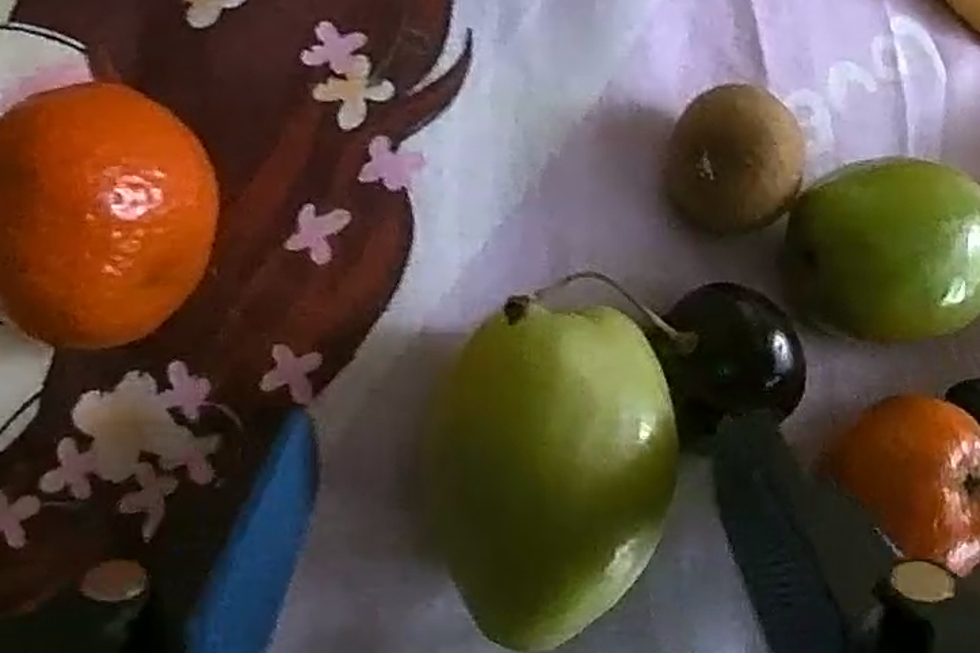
From the image, the width of the oval green fruit at [553, 436] is estimated at 4 cm.
From where the picture was taken, the small dark fruit at [742, 363] is about 13 cm away.
Comparing the oval green fruit at [553, 436] and the small tan fruit at [733, 161], the more distant object is the small tan fruit.
